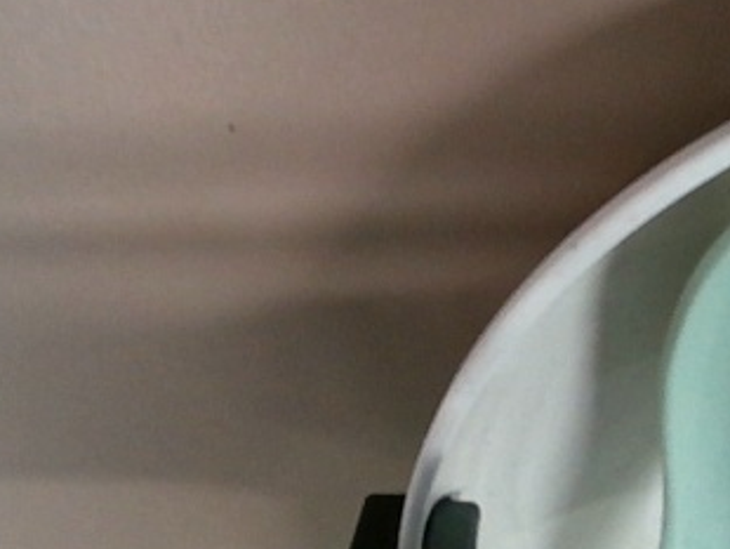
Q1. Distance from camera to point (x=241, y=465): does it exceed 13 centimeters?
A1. yes

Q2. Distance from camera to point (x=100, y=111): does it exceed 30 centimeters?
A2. no

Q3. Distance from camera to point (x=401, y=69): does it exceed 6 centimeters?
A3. yes

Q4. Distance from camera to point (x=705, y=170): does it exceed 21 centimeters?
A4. no

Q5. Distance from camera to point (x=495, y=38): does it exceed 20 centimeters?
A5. no

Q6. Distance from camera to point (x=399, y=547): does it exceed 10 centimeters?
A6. yes

